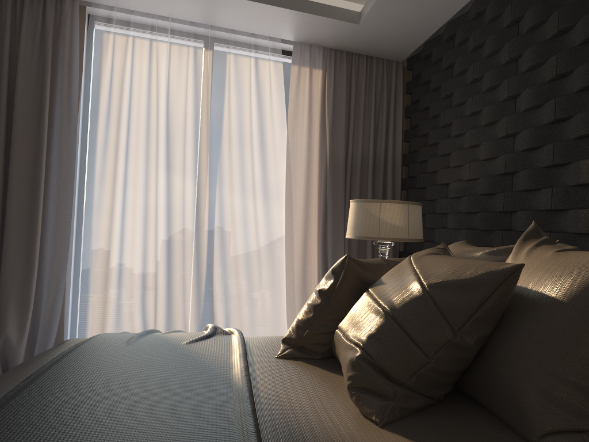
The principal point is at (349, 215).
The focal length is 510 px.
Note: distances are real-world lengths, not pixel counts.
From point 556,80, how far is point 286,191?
2213 millimetres

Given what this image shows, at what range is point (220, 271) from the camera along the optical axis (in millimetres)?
3792

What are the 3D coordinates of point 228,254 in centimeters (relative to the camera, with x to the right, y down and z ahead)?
(-91, 29, 376)

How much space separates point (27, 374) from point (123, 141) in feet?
7.61

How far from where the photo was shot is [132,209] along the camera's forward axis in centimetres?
350

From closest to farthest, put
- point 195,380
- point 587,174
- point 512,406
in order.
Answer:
point 512,406 < point 195,380 < point 587,174

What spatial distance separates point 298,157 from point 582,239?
2377mm

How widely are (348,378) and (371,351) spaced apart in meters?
0.09

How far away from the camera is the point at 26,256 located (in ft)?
10.3

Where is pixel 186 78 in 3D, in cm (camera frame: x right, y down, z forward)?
(-118, -99, 364)

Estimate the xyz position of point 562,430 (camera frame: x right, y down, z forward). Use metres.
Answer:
(0.45, 0.46, 1.08)

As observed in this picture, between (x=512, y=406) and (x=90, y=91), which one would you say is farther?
(x=90, y=91)

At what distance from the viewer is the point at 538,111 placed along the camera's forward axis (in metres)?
2.43

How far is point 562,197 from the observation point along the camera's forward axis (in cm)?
218

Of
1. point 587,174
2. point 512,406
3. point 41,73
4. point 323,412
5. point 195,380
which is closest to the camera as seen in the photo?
point 512,406

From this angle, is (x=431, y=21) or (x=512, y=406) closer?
(x=512, y=406)

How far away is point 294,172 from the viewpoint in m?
3.94

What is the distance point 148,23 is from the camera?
3568 millimetres

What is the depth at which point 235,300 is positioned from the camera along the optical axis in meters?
3.78

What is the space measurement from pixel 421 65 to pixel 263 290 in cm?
213

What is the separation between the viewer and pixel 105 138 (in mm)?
3444

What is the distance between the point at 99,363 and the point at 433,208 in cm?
252

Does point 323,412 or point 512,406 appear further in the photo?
point 323,412
